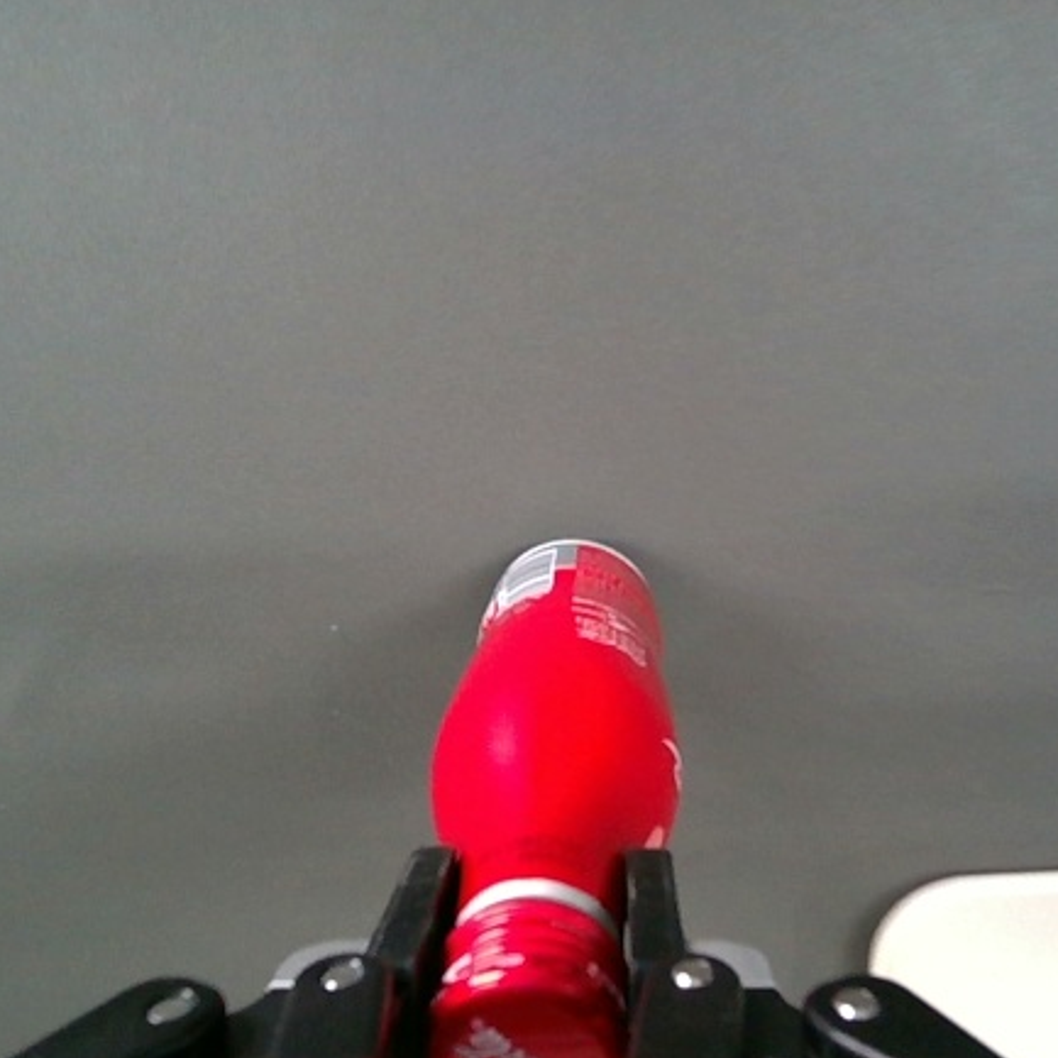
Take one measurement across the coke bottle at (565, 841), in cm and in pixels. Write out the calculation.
Physical size ≈ 3.9 cm
Edge pixels: (440, 840), (665, 842)
Size in pixels = √((665 − 440)² + (842 − 840)²) = 225 px
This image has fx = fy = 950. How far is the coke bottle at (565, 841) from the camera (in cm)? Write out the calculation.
Depth = focal length × physical size ÷ size in pixels = 950 × 3.9 ÷ 225 = 16.5 cm
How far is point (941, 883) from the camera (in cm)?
31.4
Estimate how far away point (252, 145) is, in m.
0.251
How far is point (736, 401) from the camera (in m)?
0.272
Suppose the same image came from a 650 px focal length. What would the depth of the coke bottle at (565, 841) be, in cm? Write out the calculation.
Depth = focal length × physical size ÷ size in pixels = 650 × 3.9 ÷ 225 = 11.3 cm
